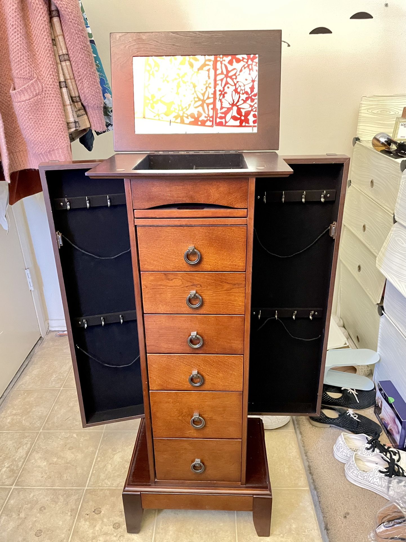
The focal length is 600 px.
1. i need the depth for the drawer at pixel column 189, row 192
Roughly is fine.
about 1.4 m
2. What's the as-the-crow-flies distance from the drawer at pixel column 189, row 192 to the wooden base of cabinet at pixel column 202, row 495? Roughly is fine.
about 0.8 m
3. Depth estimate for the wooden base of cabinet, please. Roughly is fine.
about 1.6 m
